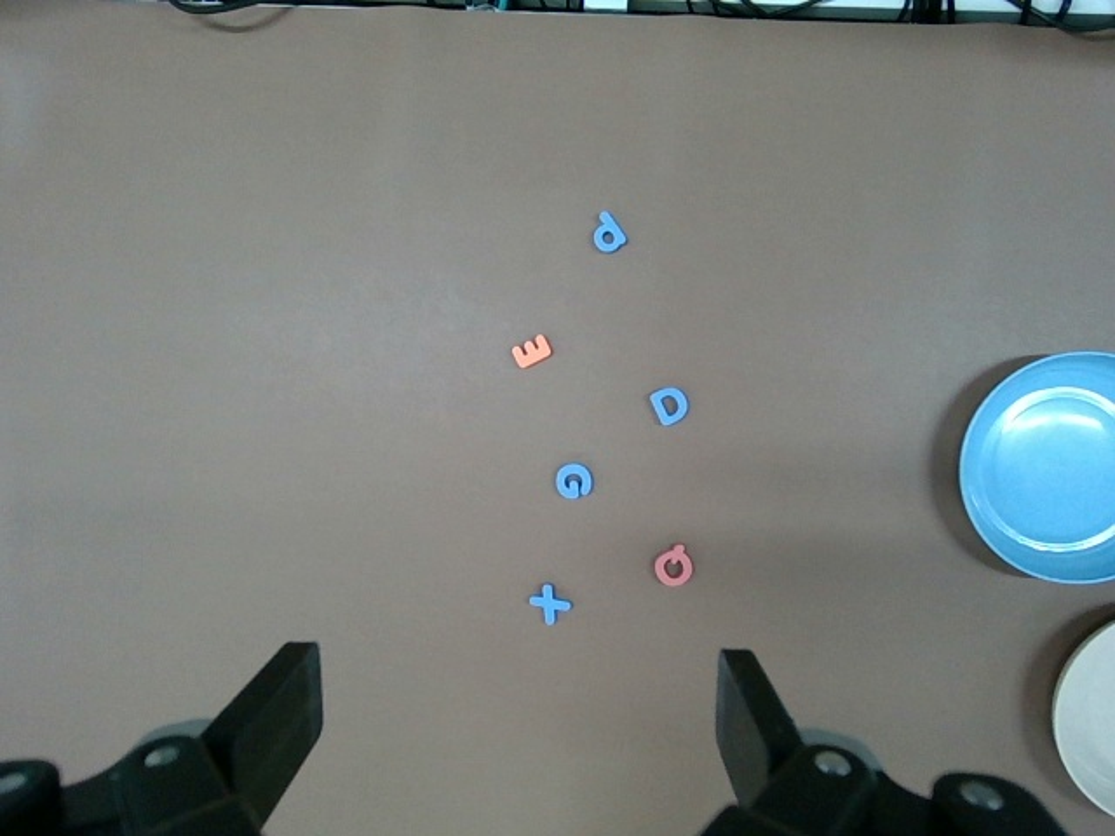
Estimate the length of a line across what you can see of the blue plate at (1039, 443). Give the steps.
Physical span: about 18.6 cm
Edges: (1037, 361), (1037, 577)
Apparent span = 577 - 361 = 216 px
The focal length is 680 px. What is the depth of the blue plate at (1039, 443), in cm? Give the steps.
Distance = focal length * physical span / apparent span = 680 * 18.6 / 216 = 58.6 cm
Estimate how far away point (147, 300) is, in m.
0.639
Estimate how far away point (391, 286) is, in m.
0.623
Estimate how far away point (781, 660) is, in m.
0.616
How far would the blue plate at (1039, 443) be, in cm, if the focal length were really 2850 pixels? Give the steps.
Distance = focal length * physical span / apparent span = 2850 * 18.6 / 216 = 245.4 cm
